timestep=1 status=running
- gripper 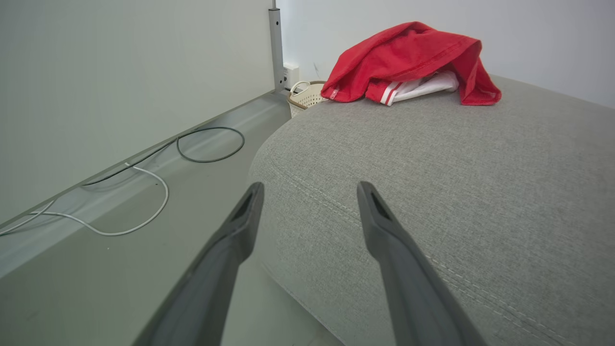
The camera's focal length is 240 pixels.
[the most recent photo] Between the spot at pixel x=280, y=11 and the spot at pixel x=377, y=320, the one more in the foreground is the spot at pixel x=377, y=320.
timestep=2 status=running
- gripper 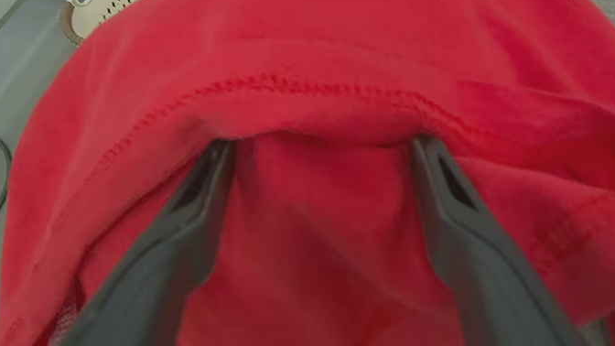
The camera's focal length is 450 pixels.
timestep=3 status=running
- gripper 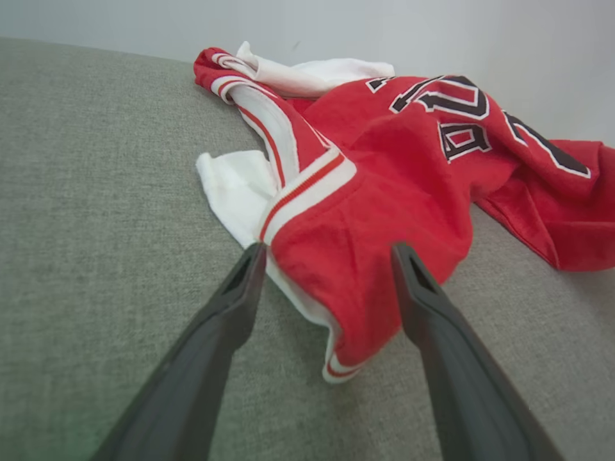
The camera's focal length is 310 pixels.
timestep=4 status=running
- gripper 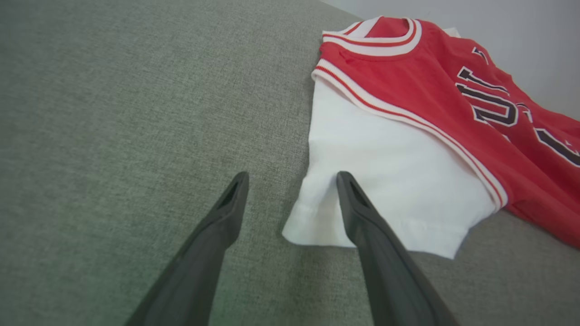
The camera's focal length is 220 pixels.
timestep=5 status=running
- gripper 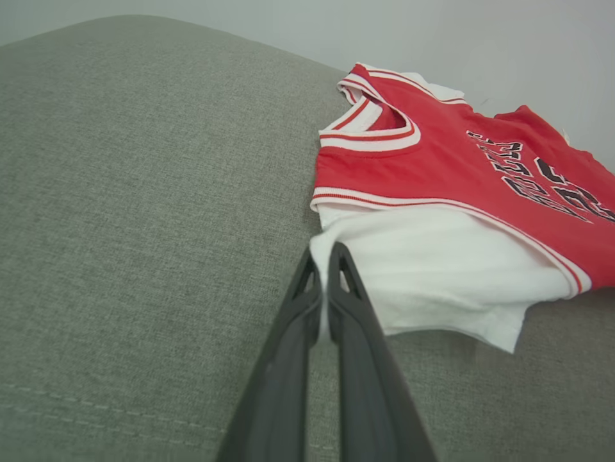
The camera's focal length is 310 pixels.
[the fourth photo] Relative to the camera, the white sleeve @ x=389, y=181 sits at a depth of 144 mm.
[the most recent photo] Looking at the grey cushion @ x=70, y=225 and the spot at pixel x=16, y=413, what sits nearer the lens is the spot at pixel x=16, y=413.
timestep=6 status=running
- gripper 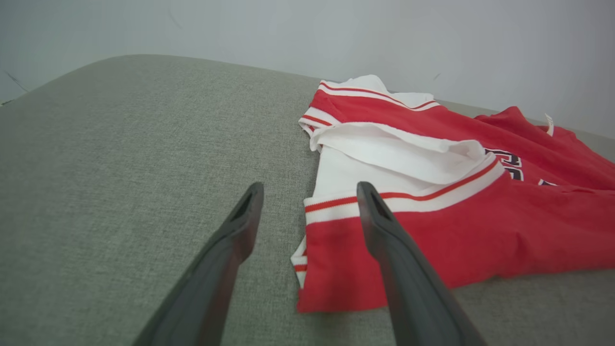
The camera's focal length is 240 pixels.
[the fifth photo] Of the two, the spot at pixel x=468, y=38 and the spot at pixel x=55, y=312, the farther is the spot at pixel x=468, y=38.
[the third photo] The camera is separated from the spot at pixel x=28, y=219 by 104 mm.
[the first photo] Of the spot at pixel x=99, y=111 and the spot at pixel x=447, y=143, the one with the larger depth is the spot at pixel x=99, y=111.
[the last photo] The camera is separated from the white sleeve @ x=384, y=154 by 178 mm.
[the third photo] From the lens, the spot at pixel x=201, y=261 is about 117 mm away.
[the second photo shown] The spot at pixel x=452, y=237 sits 86 mm from the camera.
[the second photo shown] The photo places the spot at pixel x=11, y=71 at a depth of 590 mm.
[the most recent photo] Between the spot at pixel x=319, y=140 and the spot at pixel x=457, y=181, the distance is 108 mm.
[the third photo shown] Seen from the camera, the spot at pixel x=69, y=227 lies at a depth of 107 mm.
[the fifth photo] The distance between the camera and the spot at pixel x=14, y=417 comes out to 114 mm.
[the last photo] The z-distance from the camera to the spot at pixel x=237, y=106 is 227 mm.
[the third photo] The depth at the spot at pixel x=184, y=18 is 401 mm.
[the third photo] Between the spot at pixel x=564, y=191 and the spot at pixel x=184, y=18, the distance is 460 mm.
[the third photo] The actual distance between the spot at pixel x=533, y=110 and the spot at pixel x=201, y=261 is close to 886 mm.
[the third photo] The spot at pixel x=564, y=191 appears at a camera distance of 195 mm.
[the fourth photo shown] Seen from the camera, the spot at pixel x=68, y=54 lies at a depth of 116 mm.
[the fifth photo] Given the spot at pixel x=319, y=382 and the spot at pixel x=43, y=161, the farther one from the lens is the spot at pixel x=43, y=161.
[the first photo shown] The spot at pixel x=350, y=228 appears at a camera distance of 214 mm.
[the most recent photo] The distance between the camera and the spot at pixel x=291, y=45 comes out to 472 mm.
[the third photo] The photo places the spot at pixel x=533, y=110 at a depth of 710 mm.
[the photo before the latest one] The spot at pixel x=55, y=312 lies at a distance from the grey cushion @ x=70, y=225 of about 44 mm.
